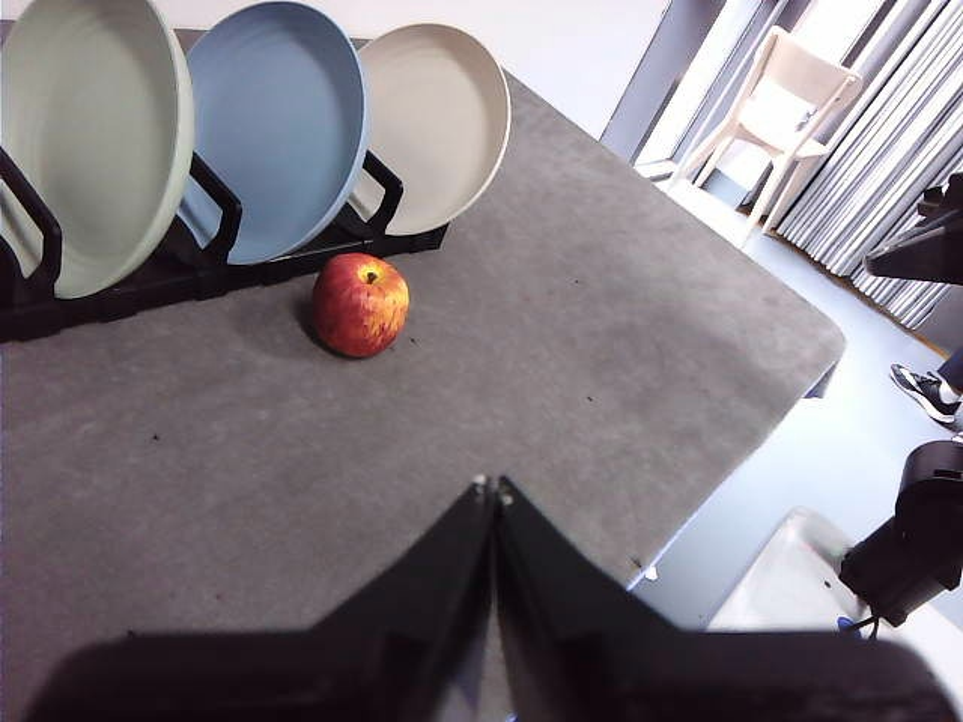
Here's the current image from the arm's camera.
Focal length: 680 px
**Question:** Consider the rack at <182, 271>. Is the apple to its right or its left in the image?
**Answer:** Right

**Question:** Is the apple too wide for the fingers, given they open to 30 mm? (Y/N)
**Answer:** Y

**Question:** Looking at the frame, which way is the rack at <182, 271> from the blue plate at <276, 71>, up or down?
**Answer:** Down

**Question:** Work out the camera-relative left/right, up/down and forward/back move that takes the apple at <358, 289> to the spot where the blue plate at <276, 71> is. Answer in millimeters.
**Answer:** Left: 72 mm / up: 173 mm / forward: 44 mm

